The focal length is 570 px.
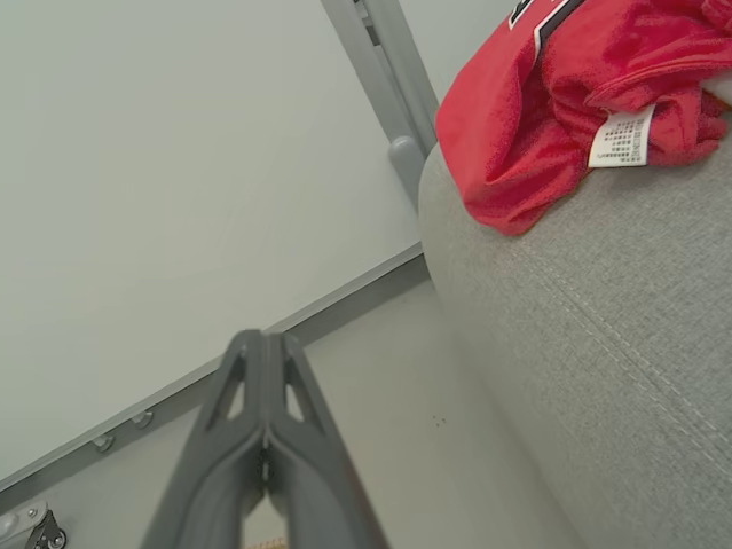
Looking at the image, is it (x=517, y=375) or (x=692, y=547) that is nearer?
(x=692, y=547)

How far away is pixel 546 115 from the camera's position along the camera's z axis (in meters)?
0.356

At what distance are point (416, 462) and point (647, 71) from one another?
48.9 cm

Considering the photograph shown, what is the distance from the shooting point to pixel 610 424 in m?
0.277

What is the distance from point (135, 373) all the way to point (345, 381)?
328mm

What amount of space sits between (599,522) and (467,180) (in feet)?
0.655

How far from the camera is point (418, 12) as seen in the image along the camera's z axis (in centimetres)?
70.3

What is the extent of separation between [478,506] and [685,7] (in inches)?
18.33

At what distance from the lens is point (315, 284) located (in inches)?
33.15

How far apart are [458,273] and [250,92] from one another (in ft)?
1.302

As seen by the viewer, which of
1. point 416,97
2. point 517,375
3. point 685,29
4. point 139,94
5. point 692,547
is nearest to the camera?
point 692,547

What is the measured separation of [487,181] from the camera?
0.342 meters

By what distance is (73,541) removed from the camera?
2.561ft

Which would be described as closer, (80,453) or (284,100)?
(284,100)

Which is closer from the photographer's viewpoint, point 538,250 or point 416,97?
point 538,250

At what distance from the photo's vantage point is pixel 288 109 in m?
0.710

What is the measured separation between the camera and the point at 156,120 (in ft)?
2.186

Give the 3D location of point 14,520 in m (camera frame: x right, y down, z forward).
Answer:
(-0.532, 0.380, 0.752)

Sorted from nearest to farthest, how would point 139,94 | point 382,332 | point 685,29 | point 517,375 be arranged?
1. point 685,29
2. point 517,375
3. point 139,94
4. point 382,332

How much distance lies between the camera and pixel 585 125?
0.325 metres

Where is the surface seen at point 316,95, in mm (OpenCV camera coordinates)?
(-61, -221, 712)

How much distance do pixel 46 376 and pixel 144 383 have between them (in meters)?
0.153

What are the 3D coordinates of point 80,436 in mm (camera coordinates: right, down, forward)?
(-470, 272, 854)
